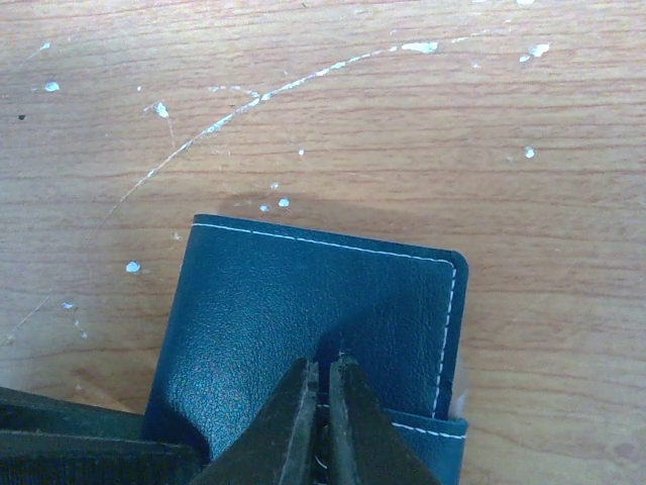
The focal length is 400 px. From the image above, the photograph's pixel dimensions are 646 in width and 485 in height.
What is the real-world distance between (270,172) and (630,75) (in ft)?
0.357

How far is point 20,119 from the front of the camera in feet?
0.490

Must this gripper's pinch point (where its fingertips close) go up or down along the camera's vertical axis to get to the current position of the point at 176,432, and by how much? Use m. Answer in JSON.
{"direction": "down", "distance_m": 0.018}

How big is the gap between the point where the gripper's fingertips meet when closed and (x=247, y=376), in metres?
0.022

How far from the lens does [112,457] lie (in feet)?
0.278

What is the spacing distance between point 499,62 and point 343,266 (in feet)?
0.261

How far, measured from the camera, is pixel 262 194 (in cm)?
12.7

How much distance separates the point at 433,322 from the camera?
0.318ft

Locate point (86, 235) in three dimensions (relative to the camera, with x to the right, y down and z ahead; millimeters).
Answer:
(-82, -2, 136)

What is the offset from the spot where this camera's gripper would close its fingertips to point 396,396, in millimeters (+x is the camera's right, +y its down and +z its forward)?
(16, 5, 0)

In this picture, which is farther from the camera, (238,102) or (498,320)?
(238,102)

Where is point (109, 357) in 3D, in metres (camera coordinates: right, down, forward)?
(-0.069, 0.038, 0.128)

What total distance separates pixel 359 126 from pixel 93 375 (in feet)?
0.386

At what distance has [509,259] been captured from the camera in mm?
110

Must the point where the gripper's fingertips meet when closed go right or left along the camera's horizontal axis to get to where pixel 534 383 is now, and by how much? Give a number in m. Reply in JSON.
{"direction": "right", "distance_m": 0.055}

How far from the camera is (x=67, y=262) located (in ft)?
0.446

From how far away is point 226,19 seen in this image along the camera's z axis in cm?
13.9

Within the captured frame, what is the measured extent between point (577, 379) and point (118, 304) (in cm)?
13.8

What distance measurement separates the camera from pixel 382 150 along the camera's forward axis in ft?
0.399

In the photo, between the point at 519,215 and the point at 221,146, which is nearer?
the point at 519,215

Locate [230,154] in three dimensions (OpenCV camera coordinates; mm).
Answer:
(-30, -29, 131)

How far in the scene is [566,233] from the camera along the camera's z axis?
10.8 cm

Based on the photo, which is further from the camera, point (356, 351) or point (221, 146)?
point (221, 146)

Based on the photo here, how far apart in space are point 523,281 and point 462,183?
0.106 ft

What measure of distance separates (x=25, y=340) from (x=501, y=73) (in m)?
0.178
